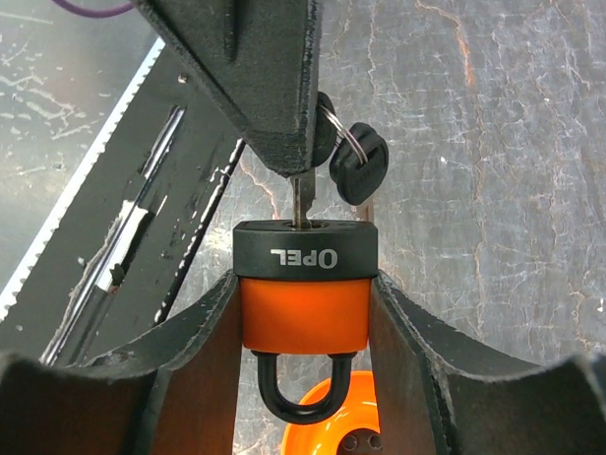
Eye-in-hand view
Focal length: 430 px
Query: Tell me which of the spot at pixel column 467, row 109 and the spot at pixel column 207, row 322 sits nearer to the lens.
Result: The spot at pixel column 207, row 322 sits closer.
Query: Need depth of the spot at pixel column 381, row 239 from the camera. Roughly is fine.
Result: 317 mm.
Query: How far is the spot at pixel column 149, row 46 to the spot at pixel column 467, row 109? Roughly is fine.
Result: 303 mm
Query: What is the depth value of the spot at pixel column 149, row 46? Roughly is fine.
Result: About 413 mm.
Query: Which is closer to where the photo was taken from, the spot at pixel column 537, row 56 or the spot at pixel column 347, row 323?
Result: The spot at pixel column 347, row 323, by the look of it.
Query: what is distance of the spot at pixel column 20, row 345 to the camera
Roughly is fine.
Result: About 312 mm.
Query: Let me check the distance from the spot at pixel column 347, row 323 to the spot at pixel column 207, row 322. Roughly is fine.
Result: They're about 52 mm apart.
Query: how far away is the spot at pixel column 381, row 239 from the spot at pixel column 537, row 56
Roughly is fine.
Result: About 223 mm.
